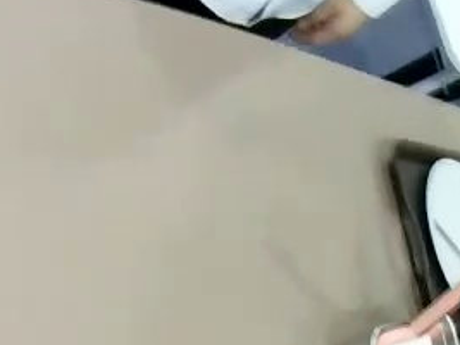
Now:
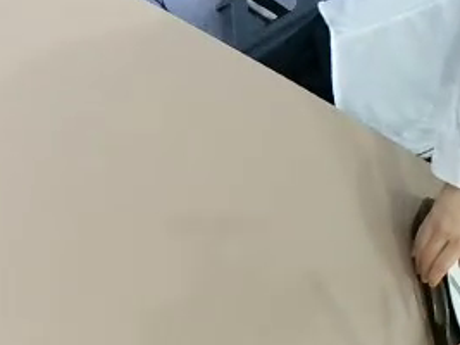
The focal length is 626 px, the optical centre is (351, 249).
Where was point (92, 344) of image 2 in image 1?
out of view
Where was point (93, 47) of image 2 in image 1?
out of view
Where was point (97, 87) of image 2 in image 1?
out of view
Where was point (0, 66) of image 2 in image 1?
out of view
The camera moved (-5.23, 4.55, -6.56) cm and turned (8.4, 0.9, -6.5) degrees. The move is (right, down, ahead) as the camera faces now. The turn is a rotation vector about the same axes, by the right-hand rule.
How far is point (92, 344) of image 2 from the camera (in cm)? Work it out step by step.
Match in image 1: out of view, so can't triangulate
Estimated depth ~ 41.9 cm
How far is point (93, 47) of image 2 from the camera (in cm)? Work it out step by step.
Match in image 1: out of view, so can't triangulate
Estimated depth ~ 48.5 cm
